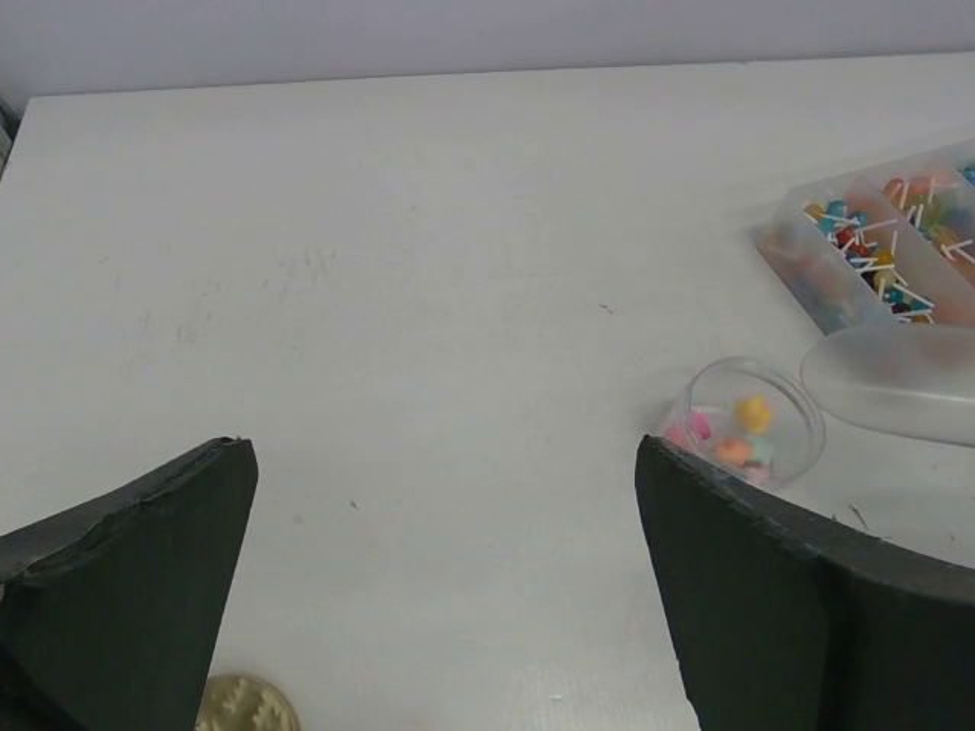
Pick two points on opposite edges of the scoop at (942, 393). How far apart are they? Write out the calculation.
Physical size: about 5.7 cm
Opposite edges: (940, 441), (947, 325)
Size in the image = sqrt((947 - 940)^2 + (441 - 325)^2) = 116 px
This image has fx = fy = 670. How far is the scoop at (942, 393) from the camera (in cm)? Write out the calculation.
Depth = focal length * physical size / size in the image = 670 * 5.7 / 116 = 32.9 cm
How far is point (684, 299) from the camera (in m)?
0.504
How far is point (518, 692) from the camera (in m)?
0.361
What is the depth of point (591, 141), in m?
0.598
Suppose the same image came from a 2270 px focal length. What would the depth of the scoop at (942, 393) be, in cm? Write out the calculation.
Depth = focal length * physical size / size in the image = 2270 * 5.7 / 116 = 111.5 cm
